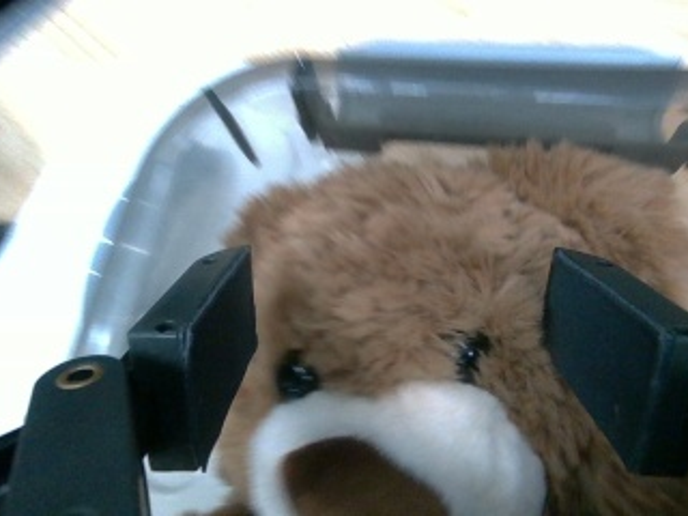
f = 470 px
Input: Tell me the distance between the camera and the teddy bear at (435, 323).
[A] 85 mm
[B] 145 mm
Output: A
Input: depth from camera for the spot at pixel (484, 383)
[A] 155 mm
[B] 295 mm
[C] 81 mm
Output: C
Input: camera to the spot at pixel (65, 142) longer than camera to the spot at pixel (538, 95)?
[A] Yes
[B] No
Output: A
Input: Give the 3D distance separating the teddy bear at (435, 323) and the spot at pixel (538, 95).
[A] 60 mm
[B] 28 mm
Output: A
Input: Depth-wise, the spot at pixel (82, 443) or the spot at pixel (56, 220): which comes first?
[A] the spot at pixel (82, 443)
[B] the spot at pixel (56, 220)
Output: A
Input: Tell me how far into the scene the spot at pixel (1, 63) sits, measured from the camera.
[A] 222 mm
[B] 158 mm
[C] 313 mm
Output: C
